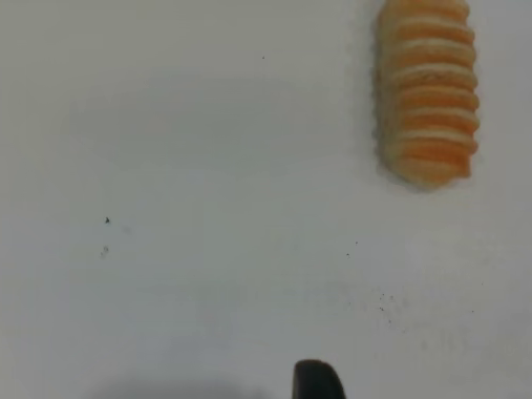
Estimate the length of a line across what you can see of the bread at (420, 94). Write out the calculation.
Actual size ≈ 6.8 cm
Edge pixels: (375, 94), (476, 94)
Size in pixels = 476 − 375 = 101 px
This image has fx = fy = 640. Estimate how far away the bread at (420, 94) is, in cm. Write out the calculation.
Depth = focal length × actual size ÷ size in pixels = 640 × 6.8 ÷ 101 = 43.1 cm
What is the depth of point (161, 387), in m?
0.417
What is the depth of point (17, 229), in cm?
44.0
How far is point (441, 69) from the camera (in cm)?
42.3
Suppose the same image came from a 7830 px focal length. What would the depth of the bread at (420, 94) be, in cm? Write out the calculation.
Depth = focal length × actual size ÷ size in pixels = 7830 × 6.8 ÷ 101 = 527.2 cm
